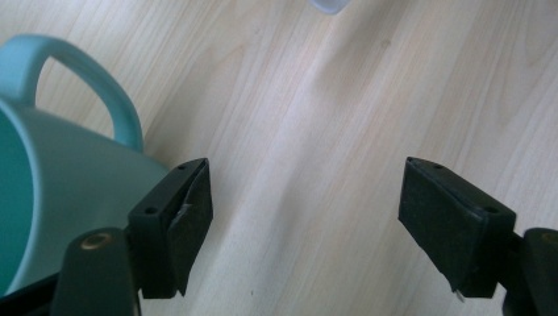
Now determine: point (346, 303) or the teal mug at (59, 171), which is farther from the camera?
point (346, 303)
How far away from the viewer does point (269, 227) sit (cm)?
17.8
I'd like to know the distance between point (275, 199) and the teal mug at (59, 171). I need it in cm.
11.3
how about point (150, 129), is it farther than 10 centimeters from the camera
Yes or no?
Yes.
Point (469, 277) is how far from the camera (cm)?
7.0
